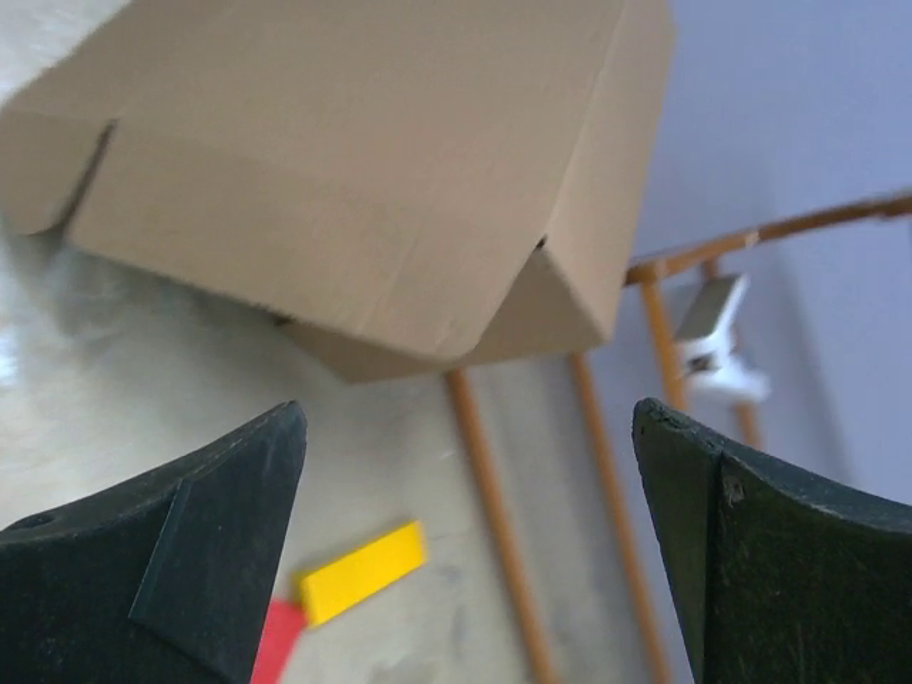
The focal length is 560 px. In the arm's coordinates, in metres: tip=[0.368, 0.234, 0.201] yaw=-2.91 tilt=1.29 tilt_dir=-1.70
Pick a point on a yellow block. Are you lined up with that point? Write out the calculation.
Yellow block: pixel (344, 583)
Spot straight below the gripper: (163, 438)
Gap right in the picture ≈ 0.100 m
Gap up in the picture ≈ -0.077 m
Picture right, in the arm's axes = (cos(yaw), sin(yaw)) = (cos(-2.91), sin(-2.91)) = (-0.973, -0.230)
Picture up, in the arm's axes = (-sin(yaw), cos(yaw)) = (0.230, -0.973)
Move = gap right × picture right + gap up × picture up = 0.100 × (-0.973, -0.230) + (-0.077) × (0.230, -0.973) = (-0.115, 0.052) m
Goal = tip + move = (0.368, 0.234) + (-0.115, 0.052) = (0.253, 0.286) m
Length of the move = √((-0.115)² + 0.052²) = 0.126 m
Lined up (within 0.02 m)? 0.126 ≥ 0.02, so no
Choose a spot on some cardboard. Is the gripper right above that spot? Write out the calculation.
Cardboard: pixel (409, 177)
Spot straight below the gripper: (163, 438)
Gap right in the picture ≈ 0.021 m
Gap up in the picture ≈ 0.093 m
Picture right, in the arm's axes = (cos(yaw), sin(yaw)) = (cos(-2.91), sin(-2.91)) = (-0.973, -0.230)
Picture up, in the arm's axes = (-sin(yaw), cos(yaw)) = (0.230, -0.973)
Move = gap right × picture right + gap up × picture up = 0.021 × (-0.973, -0.230) + 0.093 × (0.230, -0.973) = (0.001, -0.095) m
Goal = tip + move = (0.368, 0.234) + (0.001, -0.095) = (0.369, 0.139) m
Length of the move = √(0.001² + (-0.095)²) = 0.095 m
Lined up (within 0.02 m)? 0.095 ≥ 0.02, so no
